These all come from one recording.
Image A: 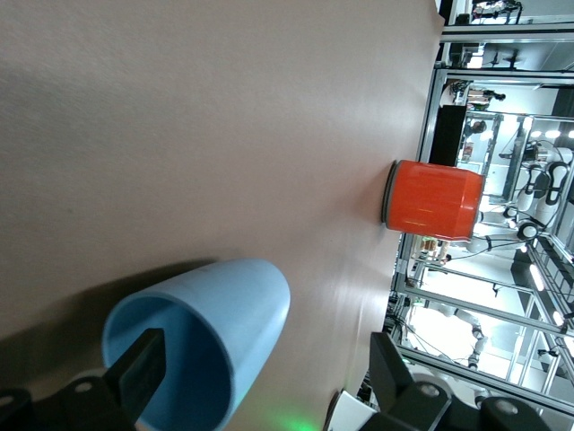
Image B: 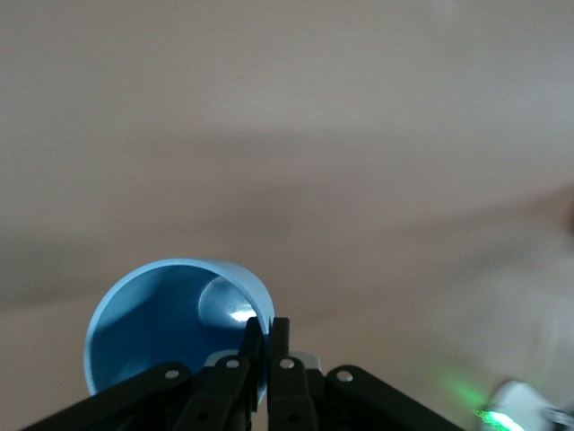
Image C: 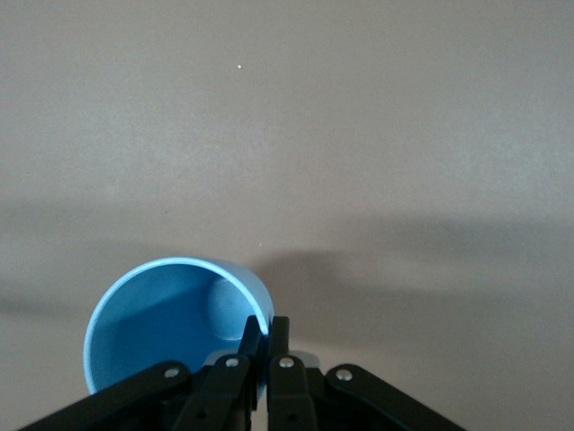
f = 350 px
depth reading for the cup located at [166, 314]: 20 cm
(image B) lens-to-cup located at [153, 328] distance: 18 cm
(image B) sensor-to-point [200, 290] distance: 23 cm
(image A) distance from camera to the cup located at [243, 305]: 18 cm
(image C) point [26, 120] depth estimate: 29 cm
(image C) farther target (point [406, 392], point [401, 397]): point [406, 392]
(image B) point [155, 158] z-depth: 38 cm
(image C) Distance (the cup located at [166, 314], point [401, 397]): 14 cm
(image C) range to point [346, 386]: 11 cm
